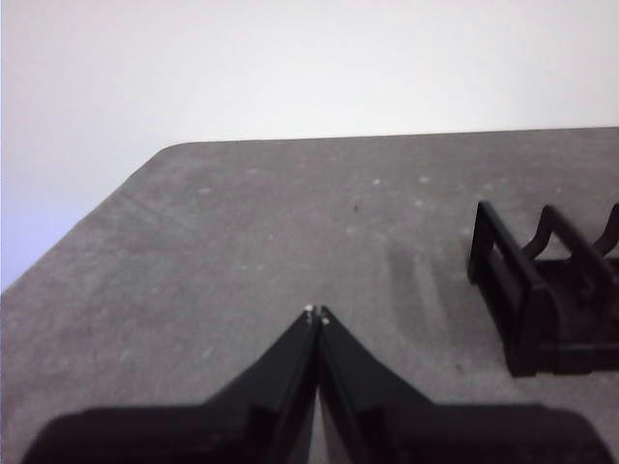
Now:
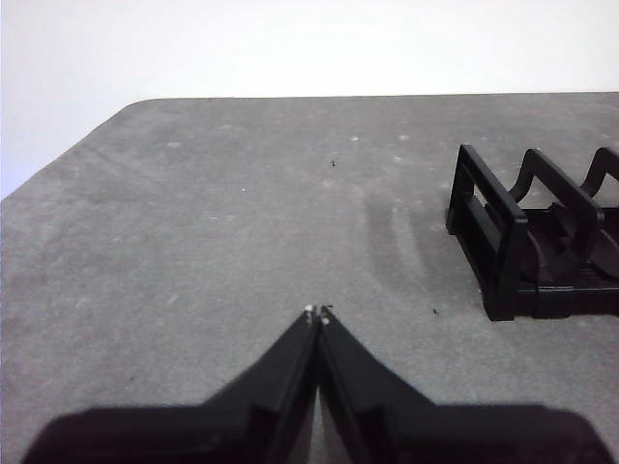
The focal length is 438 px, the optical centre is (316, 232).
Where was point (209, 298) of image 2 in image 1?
[241, 351]
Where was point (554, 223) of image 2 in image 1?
[575, 275]
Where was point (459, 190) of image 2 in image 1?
[479, 242]
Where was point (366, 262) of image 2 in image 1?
[389, 314]
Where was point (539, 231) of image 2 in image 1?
[558, 285]
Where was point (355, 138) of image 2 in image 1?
[377, 181]
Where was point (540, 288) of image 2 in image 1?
[560, 345]
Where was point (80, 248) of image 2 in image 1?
[122, 300]
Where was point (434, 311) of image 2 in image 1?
[458, 367]
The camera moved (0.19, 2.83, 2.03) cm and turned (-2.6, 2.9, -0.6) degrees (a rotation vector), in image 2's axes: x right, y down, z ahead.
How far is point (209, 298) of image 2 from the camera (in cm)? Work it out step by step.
Match in image 1: (241, 351)
Lens distortion: small
With the camera's turn undone = (241, 351) rotated by (2.6, -2.9, 0.6) degrees = (218, 330)
Parallax in y = 330 − 298 = 32 px
Pixels from centre = 330 − 232 = 98 px
Depth = (focal length × move down − pixels from centre × move ahead) ÷ parallax = (438 × 2.83 − 98 × 2.03) ÷ 32 = (1239.54 − 198.94) ÷ 32 = 1040.6 ÷ 32 = 32.5 cm
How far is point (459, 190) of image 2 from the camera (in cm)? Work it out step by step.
Match in image 1: (479, 242)
Lens distortion: small
With the camera's turn undone = (479, 242) rotated by (2.6, -2.9, 0.6) degrees = (454, 224)
Parallax in y = 224 − 190 = 34 px
Pixels from centre = 224 − 232 = -8 px
Depth = (focal length × move down − pixels from centre × move ahead) ÷ parallax = (438 × 2.83 − (-8) × 2.03) ÷ 34 = (1239.54 − (-16.24)) ÷ 34 = 1255.78 ÷ 34 = 36.9 cm
